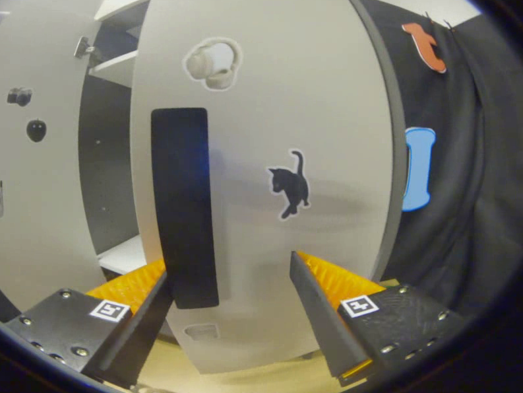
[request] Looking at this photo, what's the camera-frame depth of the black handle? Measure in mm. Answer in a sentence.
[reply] Its depth is about 109 millimetres.
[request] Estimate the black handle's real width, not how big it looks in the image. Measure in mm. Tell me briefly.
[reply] Looks like 30 millimetres.
